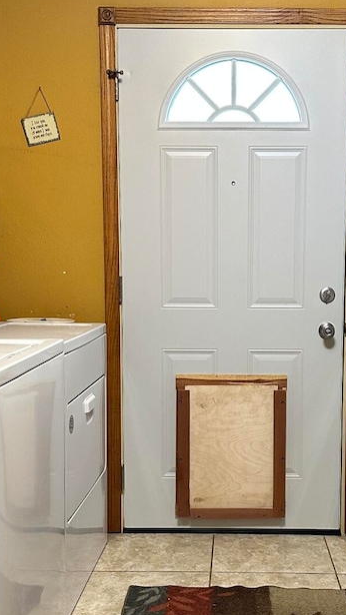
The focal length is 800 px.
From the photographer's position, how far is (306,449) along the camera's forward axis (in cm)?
321

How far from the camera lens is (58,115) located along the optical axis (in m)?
3.21

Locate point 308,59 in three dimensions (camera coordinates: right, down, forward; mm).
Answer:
(523, -955, 3113)

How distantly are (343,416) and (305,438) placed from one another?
18 cm

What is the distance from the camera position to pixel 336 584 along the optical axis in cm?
270

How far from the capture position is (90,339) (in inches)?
113

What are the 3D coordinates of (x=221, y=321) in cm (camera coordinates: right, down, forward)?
(19, 6, 321)

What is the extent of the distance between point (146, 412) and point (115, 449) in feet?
0.64

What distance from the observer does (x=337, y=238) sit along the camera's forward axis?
3.16m

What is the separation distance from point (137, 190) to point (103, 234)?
22 cm

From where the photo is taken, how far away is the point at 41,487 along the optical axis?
2.14m

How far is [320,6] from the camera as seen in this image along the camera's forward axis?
3101 mm

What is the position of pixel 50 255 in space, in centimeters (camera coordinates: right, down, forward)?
(-48, -21, 325)

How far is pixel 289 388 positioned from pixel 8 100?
5.19ft

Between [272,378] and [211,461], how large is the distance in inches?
16.4

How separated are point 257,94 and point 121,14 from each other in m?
0.60

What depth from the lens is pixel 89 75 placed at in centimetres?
319

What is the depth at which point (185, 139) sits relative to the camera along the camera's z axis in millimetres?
3169
